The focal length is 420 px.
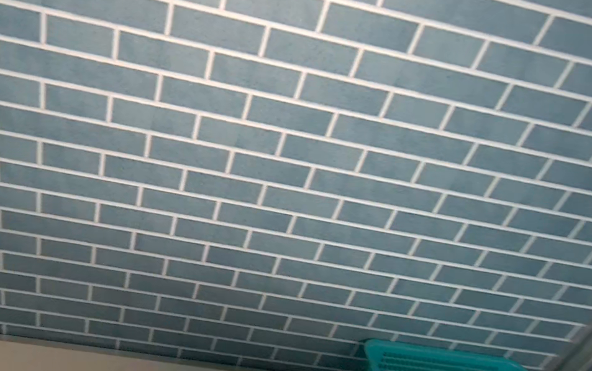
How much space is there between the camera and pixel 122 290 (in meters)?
0.677

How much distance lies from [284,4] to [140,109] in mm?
222

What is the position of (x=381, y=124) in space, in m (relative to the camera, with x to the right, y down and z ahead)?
(0.111, -0.077, 0.648)

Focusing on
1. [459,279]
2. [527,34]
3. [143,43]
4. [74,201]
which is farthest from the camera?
[459,279]

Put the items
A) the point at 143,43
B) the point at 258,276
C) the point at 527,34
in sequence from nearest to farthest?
the point at 143,43 < the point at 527,34 < the point at 258,276

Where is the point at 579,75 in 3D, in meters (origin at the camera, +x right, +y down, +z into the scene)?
(0.365, -0.136, 0.691)

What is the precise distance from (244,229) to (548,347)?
0.686 m

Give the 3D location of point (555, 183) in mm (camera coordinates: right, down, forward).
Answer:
(386, 1, 775)

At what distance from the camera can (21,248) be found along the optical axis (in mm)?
595

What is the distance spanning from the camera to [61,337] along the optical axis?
691 millimetres

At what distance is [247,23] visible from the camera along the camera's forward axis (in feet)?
1.756

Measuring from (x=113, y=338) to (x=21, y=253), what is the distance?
0.233 meters

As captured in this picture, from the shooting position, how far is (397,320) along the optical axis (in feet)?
2.801

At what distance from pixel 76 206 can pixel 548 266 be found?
32.27 inches

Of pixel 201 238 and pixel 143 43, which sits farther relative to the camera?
pixel 201 238

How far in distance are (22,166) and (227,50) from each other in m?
0.333

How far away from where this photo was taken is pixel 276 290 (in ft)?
2.472

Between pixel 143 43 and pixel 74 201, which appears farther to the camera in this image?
pixel 74 201

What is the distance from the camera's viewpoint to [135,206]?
2.005ft

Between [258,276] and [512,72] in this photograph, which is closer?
[512,72]

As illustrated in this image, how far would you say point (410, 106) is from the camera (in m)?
0.648

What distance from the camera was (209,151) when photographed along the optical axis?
60.1 centimetres

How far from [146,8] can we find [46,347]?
0.582 meters
